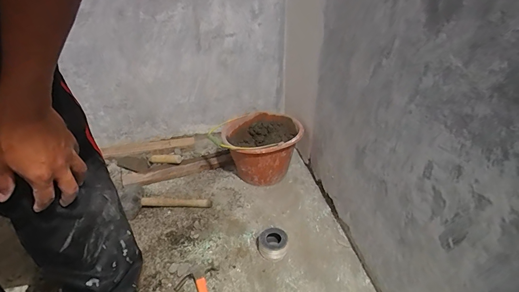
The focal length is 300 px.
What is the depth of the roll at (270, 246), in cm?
87.2
